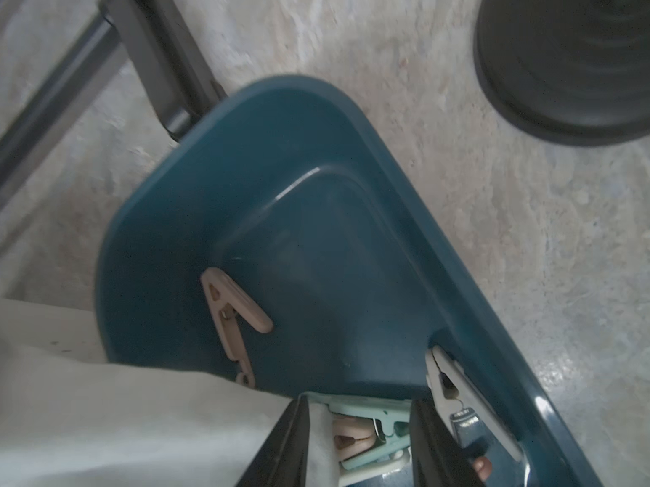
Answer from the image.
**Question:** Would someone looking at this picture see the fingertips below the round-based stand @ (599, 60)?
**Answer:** yes

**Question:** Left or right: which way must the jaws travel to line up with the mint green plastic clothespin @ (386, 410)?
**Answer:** right

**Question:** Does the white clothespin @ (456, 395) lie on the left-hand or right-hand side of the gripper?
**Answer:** right

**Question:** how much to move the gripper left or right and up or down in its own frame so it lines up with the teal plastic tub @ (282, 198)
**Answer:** left: 51 millimetres, then up: 33 millimetres

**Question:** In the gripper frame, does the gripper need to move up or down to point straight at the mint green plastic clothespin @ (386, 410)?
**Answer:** down

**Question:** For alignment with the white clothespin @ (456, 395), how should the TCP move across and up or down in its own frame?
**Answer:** right: 47 millimetres, then down: 34 millimetres

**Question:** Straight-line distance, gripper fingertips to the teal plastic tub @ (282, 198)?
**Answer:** approximately 132 millimetres

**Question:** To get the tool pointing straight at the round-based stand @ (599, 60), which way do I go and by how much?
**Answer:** right: 107 millimetres, then up: 102 millimetres

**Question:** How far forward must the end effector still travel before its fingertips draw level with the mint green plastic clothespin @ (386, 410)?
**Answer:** approximately 36 millimetres

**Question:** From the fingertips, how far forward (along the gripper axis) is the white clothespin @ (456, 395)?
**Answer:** approximately 33 millimetres

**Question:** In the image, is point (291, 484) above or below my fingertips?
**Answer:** below

